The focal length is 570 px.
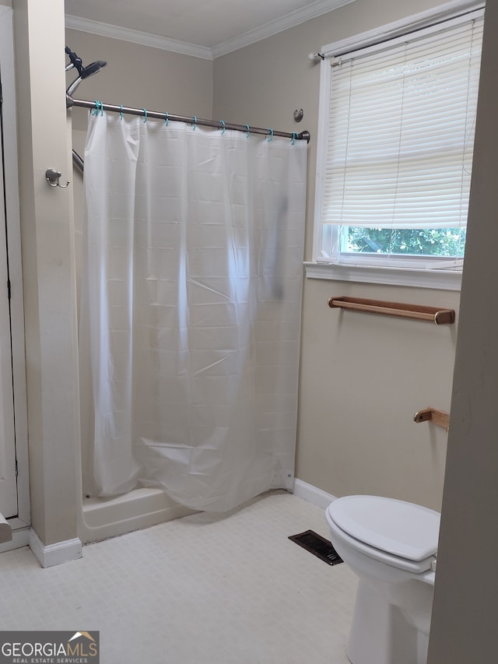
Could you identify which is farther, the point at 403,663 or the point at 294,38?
the point at 294,38

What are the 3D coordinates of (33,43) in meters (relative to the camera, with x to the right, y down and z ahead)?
(-0.75, -1.00, 1.96)

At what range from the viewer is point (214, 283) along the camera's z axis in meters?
2.51

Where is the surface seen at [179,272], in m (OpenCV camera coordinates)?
(-0.30, -0.26, 2.45)

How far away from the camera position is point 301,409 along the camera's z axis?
2873mm

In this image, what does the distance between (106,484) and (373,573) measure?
1.29 metres

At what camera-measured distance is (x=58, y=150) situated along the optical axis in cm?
207

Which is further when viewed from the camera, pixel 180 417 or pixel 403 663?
pixel 180 417

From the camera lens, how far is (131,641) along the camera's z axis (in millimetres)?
1822

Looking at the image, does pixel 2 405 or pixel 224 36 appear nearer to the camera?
pixel 2 405

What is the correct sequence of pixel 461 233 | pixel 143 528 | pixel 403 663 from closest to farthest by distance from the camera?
1. pixel 403 663
2. pixel 461 233
3. pixel 143 528

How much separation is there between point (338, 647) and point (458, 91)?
6.41 feet

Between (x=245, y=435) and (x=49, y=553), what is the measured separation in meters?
0.99

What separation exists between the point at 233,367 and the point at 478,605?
1999mm

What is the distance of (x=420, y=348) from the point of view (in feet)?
7.42

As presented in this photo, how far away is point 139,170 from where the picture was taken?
7.68 ft

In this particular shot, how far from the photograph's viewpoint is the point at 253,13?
2.62m

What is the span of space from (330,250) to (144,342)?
969 millimetres

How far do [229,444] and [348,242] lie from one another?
109cm

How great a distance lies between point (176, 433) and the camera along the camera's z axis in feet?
8.43

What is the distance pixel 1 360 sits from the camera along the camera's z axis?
227 centimetres

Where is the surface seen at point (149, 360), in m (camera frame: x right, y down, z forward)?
(-0.44, 0.13, 2.52)

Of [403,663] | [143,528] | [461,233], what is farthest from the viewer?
[143,528]
